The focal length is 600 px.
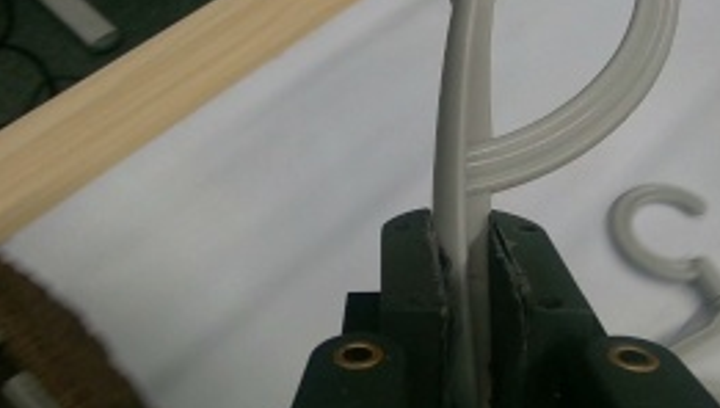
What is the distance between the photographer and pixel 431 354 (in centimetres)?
7.6

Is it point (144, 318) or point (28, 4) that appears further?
point (28, 4)

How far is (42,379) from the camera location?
0.192 meters

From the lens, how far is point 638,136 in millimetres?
371

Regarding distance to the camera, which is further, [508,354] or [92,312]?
[92,312]

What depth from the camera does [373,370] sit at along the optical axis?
6.7 cm

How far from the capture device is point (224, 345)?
1.043 feet

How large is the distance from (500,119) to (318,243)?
0.144m

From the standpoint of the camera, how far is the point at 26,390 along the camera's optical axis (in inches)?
11.36

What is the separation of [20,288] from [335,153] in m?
0.187

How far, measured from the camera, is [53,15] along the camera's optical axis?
148.5 cm

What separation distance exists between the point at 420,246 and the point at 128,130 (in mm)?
372

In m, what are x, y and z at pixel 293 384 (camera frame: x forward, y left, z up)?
(0.304, 0.033, -0.092)

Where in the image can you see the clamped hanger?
(464, 153)

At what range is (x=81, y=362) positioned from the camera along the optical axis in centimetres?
23.5

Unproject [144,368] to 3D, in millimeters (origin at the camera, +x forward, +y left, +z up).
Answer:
(314, 110, -85)

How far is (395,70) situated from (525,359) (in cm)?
35.5

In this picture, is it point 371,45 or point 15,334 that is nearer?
point 15,334
